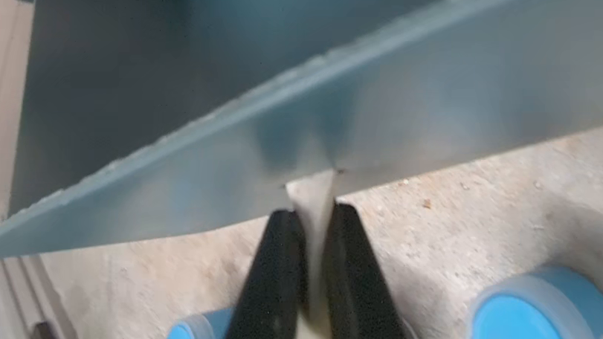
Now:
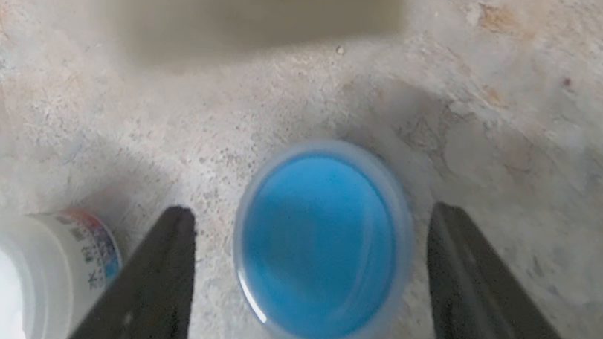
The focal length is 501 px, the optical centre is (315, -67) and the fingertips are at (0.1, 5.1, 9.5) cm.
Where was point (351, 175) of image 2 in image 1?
[532, 313]
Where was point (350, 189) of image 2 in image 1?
[534, 323]
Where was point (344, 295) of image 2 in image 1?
out of view
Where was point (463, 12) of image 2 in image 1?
out of view
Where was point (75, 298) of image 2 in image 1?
out of view
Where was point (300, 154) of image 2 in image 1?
[499, 290]
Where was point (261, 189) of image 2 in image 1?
[475, 318]
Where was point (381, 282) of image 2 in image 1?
out of view
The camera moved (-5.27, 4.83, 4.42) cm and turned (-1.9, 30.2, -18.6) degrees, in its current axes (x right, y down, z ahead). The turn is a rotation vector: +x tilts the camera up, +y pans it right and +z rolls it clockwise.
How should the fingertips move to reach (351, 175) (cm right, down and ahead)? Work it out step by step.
Same point in image 1: (532, 313)
Lens distortion: small
Without the rotation = (532, 313) rotated by (1.9, -30.2, 18.6) degrees = (136, 286)
Shift in x = 136 − 351 = -215 px
Pixels from centre = 136 − 315 = -179 px
Depth = (focal length × move right − pixels from centre × move ahead) ÷ shift = (501 × (-5.27) − (-179) × 4.42) ÷ (-215) = (-2640.27 − (-791.18)) ÷ (-215) = -1849.09 ÷ (-215) = 8.6 cm
Right of the camera ≈ 0.6 cm
Down from the camera ≈ 3.9 cm
From the fingertips = (right, down, depth) − fingertips = (0.6, 3.9, 8.6) − (0.1, 5.1, 9.5) = (0.5, -1.2, -0.9) cm
If I closed now, would that point be between the fingertips? maybe
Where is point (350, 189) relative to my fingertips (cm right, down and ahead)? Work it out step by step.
Same point in image 1: (534, 323)
Lens distortion: small
Without the rotation = (534, 323) rotated by (1.9, -30.2, 18.6) degrees = (134, 295)
Shift in x = 134 − 350 = -216 px
Pixels from centre = 134 − 315 = -181 px
Depth = (focal length × move right − pixels from centre × move ahead) ÷ shift = (501 × (-5.27) − (-181) × 4.42) ÷ (-216) = (-2640.27 − (-800.02)) ÷ (-216) = -1840.25 ÷ (-216) = 8.5 cm
Right of the camera ≈ 0.6 cm
Down from the camera ≈ 4.1 cm
From the fingertips = (right, down, depth) − fingertips = (0.6, 4.1, 8.5) − (0.1, 5.1, 9.5) = (0.5, -1.0, -1.0) cm
If I closed now, would that point be between the fingertips? maybe
